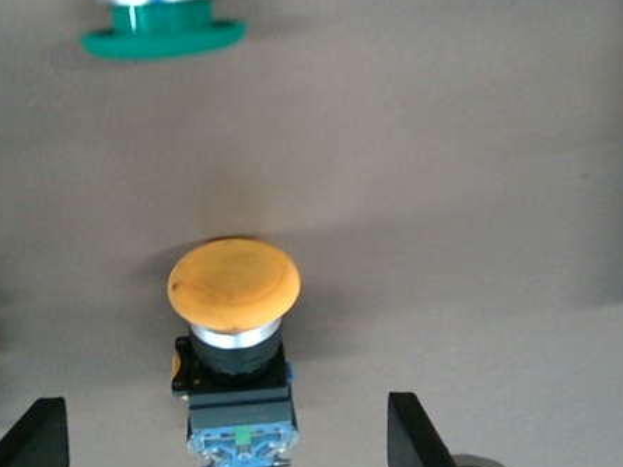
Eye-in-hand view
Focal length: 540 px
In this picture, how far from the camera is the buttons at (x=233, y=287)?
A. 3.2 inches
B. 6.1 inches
B. 6.1 inches

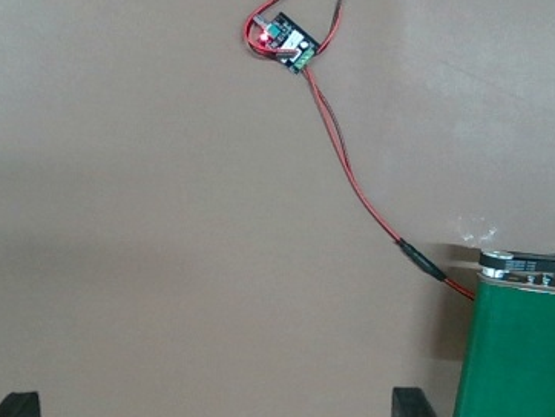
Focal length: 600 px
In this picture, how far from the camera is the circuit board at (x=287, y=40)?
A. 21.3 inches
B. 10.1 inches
A. 21.3 inches

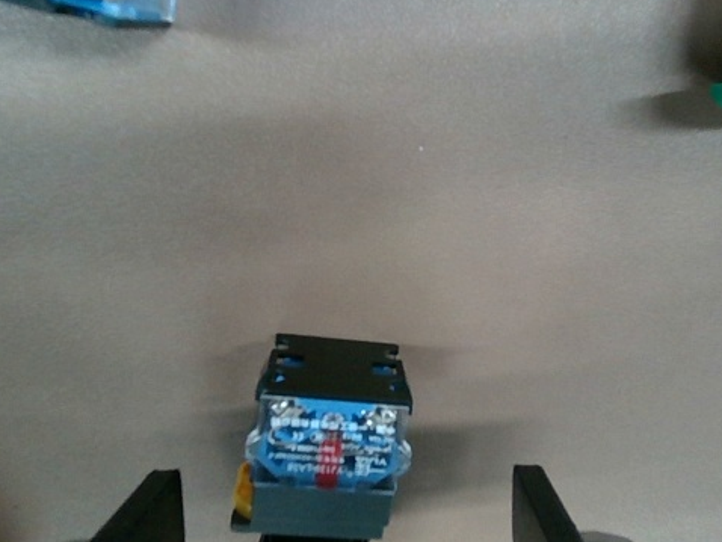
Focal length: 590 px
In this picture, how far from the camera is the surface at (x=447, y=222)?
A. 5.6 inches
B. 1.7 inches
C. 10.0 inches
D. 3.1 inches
A. 5.6 inches

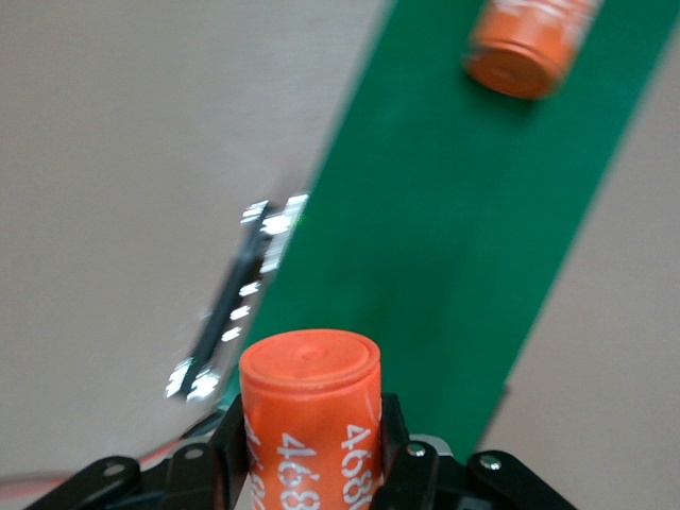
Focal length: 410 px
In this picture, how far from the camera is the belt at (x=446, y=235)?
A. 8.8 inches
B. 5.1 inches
A. 8.8 inches

